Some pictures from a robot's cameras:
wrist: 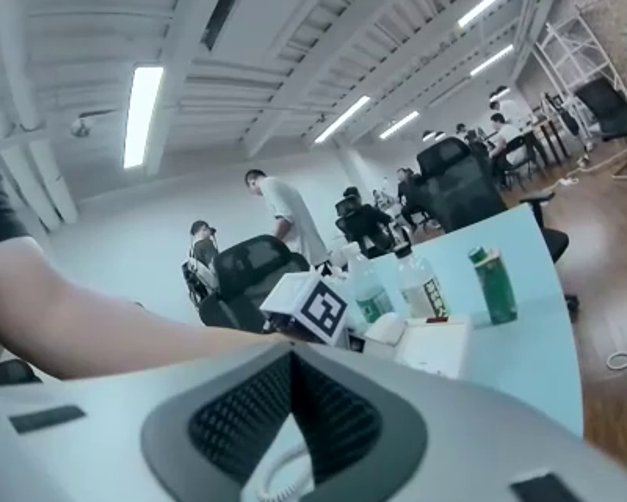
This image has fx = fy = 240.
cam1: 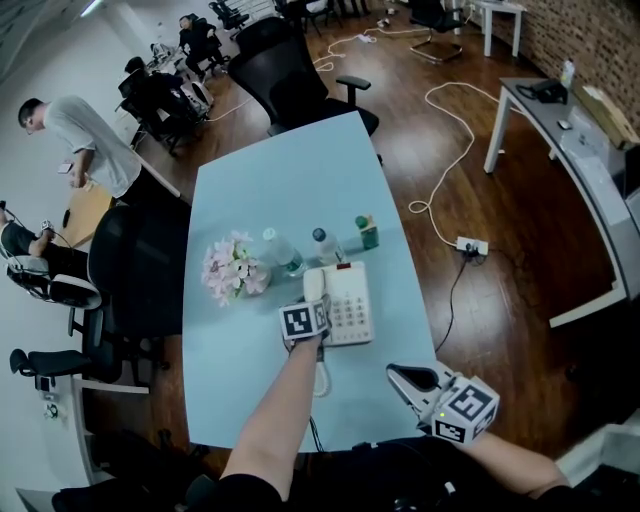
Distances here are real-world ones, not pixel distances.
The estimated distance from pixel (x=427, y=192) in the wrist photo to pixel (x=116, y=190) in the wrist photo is 321 centimetres.
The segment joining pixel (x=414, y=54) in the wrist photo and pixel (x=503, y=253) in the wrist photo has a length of 387 centimetres.
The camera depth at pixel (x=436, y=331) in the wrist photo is 33 centimetres.
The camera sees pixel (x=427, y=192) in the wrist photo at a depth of 130 centimetres.
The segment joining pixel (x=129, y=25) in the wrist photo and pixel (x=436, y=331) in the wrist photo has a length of 234 centimetres.
